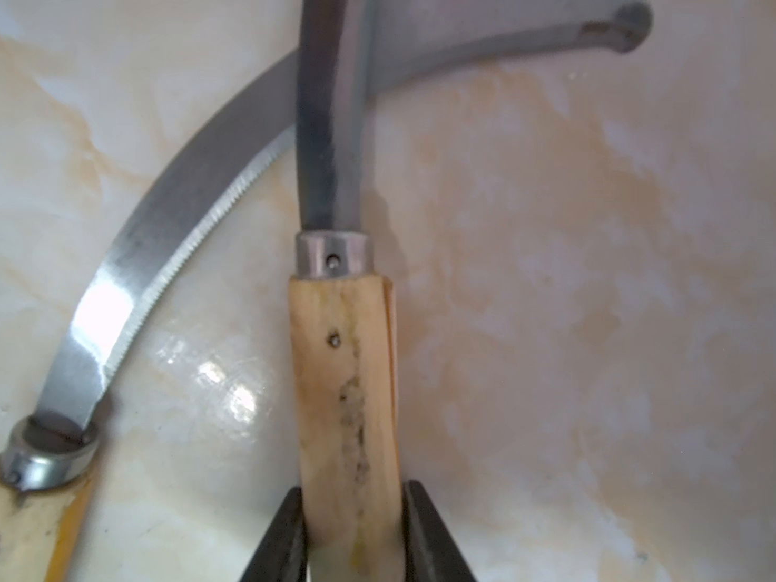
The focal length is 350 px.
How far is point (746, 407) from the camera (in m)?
0.091
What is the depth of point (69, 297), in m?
0.087
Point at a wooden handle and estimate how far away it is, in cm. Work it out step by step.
Position in the image: (339, 530)
Edge pixels: (300, 457), (397, 452)
Apparent span = √((397 − 300)² + (457 − 452)²) = 97 px
Real span ≈ 2.1 cm
Depth = focal length × real span / apparent span = 350 × 2.1 / 97 = 7.6 cm
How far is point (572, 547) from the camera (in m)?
0.096
